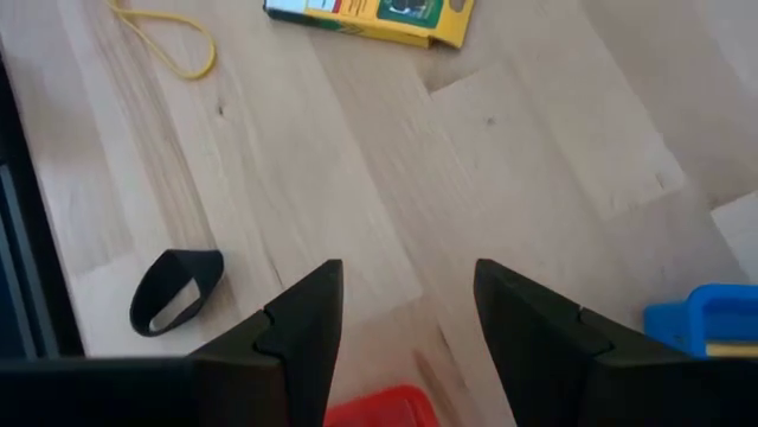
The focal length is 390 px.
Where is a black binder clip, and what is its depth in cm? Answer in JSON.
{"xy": [175, 291], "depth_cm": 21.0}
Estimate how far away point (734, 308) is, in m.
0.156
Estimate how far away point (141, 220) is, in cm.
22.0
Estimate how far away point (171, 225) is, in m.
0.217
